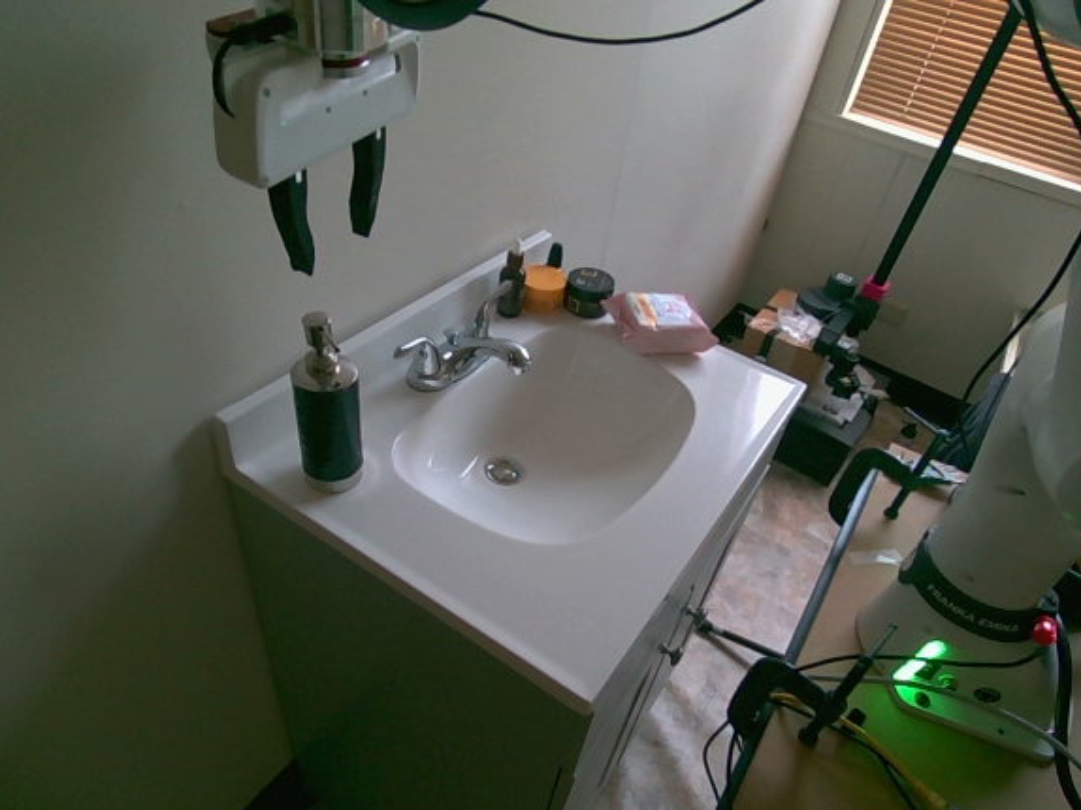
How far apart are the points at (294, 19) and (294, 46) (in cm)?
1.7
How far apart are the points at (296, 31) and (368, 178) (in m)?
0.16
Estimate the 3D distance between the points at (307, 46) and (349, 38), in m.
0.03
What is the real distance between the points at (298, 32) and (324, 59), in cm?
2.7
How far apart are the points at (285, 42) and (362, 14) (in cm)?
5.5
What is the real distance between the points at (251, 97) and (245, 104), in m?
0.006
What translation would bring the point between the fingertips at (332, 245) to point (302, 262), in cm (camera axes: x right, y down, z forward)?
-1.2, 2.6, -4.2
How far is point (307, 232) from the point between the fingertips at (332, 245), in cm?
5.8
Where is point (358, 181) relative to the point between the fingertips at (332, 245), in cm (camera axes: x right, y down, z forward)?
2.4, -5.5, -0.4
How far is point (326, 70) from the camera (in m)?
0.52
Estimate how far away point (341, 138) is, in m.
0.57
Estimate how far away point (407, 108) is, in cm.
62.8
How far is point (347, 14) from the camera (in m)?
0.49
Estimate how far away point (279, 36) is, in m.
0.49
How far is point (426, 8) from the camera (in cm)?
39.7
